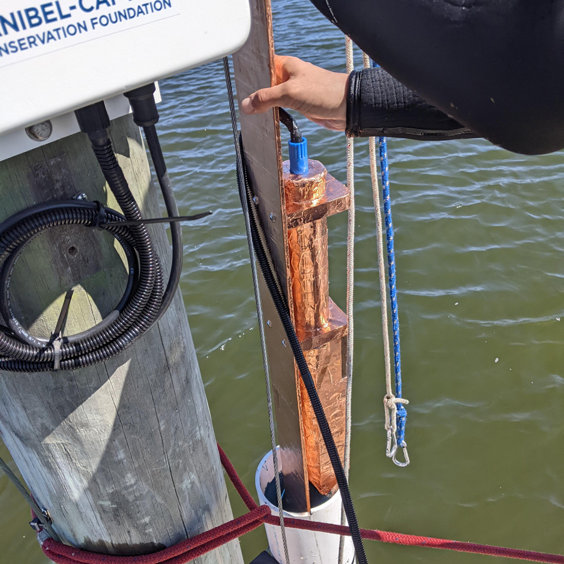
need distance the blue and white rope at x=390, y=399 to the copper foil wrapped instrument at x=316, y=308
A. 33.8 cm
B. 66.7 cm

A

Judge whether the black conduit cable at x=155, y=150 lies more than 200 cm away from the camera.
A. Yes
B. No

B

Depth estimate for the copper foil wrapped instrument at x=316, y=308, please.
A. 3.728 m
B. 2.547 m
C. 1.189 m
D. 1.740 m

C

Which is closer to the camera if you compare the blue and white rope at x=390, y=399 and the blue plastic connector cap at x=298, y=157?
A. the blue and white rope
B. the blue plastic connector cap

B

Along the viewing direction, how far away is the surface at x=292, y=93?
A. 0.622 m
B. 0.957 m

B

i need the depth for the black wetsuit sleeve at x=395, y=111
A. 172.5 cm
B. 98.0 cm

B

